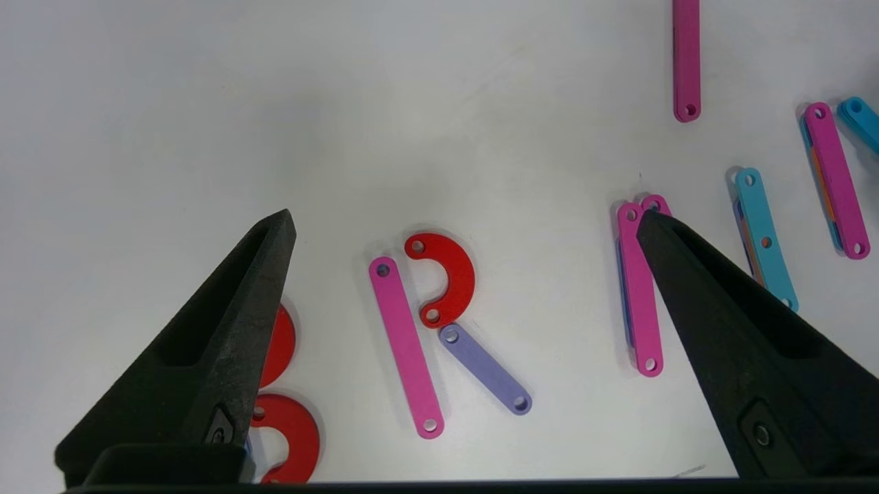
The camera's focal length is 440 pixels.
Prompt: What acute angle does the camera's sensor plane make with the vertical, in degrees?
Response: Approximately 84°

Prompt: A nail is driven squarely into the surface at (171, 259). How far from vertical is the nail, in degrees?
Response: Approximately 0°

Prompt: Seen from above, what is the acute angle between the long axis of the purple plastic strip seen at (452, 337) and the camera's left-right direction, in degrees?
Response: Approximately 45°

